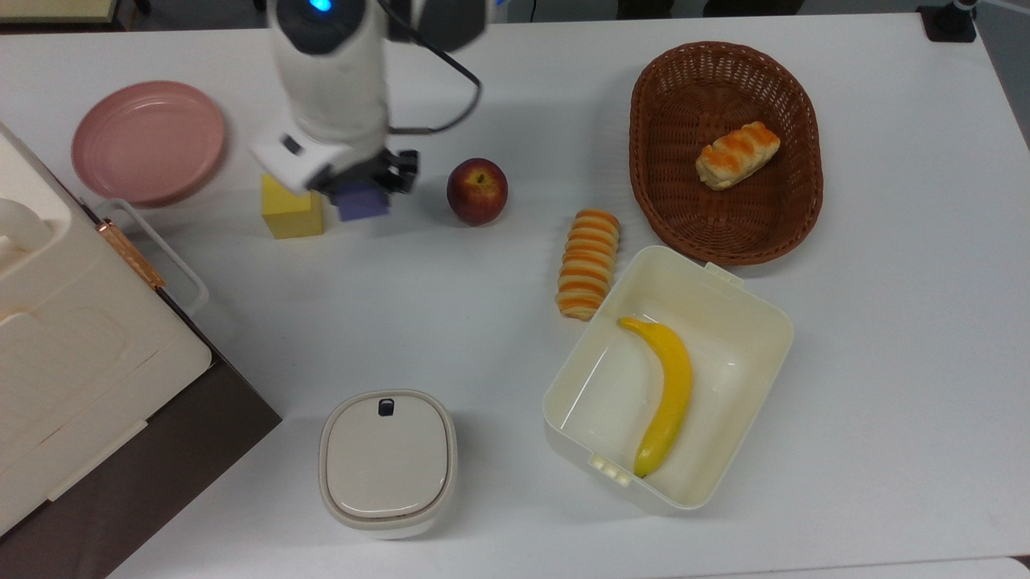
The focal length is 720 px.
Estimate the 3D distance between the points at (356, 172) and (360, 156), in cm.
4.7
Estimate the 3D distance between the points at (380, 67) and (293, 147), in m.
0.12
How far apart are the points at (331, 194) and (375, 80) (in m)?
0.27
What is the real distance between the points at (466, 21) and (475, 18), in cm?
1.0
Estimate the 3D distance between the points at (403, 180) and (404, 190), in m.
0.03
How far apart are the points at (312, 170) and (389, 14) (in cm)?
15.1
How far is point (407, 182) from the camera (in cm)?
79.2
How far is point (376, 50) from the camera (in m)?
0.56
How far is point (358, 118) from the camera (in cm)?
61.3
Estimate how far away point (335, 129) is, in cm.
61.6
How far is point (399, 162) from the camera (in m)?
0.76
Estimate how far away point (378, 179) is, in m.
0.78
